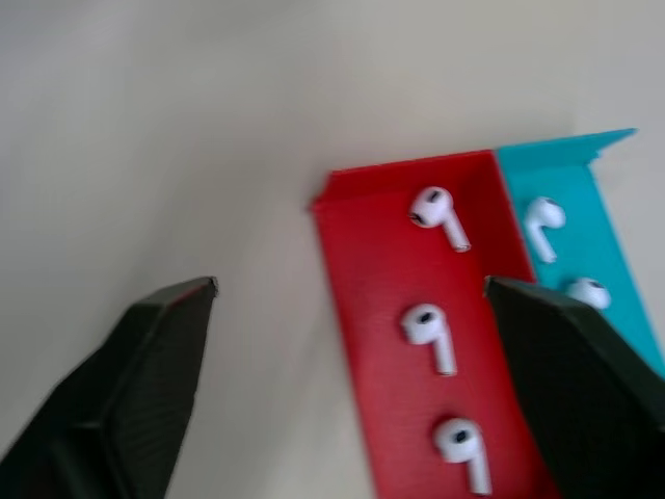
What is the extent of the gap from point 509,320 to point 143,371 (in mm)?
74

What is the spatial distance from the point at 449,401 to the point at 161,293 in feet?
0.459

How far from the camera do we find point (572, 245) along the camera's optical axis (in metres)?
0.202

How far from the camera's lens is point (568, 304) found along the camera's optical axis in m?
0.074

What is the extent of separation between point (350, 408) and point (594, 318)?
0.400 feet

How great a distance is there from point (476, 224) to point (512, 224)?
23 mm

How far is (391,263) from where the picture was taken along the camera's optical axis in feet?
0.613

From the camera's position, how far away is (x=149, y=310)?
0.236 ft

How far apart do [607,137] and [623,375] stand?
0.582 feet

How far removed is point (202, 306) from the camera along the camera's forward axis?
9.1 cm

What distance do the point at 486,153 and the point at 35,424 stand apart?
17.1 centimetres

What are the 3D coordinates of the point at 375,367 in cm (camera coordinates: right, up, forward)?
(2.0, -5.0, 17.6)

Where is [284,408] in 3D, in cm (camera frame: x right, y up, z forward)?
(-1.8, -6.4, 16.7)

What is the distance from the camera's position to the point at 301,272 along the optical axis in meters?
0.181

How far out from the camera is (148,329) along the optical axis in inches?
2.67

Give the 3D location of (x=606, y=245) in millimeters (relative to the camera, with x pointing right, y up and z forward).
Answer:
(140, 2, 206)

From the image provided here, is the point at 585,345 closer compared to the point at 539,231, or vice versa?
the point at 585,345

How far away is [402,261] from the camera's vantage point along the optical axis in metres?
0.188

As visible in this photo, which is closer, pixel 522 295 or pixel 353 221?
pixel 522 295

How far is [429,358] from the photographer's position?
180mm
